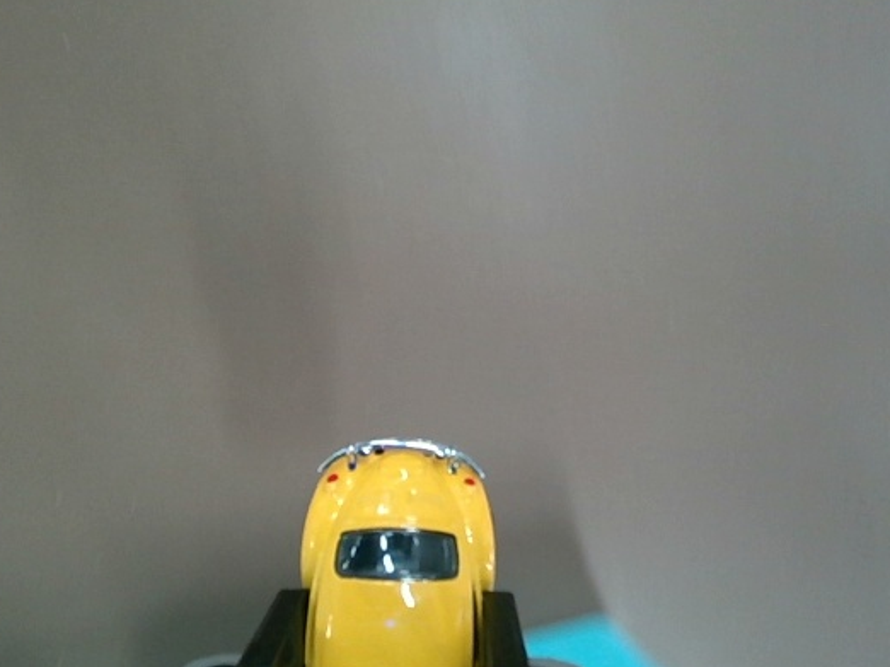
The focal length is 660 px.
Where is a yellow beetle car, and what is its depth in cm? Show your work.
Pixel: (398, 539)
Opposite edges: (308, 616), (480, 620)
Apparent size = √((480 − 308)² + (620 − 616)²) = 172 px
Physical size ≈ 3.9 cm
Depth = focal length × physical size ÷ apparent size = 660 × 3.9 ÷ 172 = 15.0 cm
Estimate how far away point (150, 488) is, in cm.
32.3
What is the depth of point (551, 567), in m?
0.336
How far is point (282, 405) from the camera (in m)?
0.323
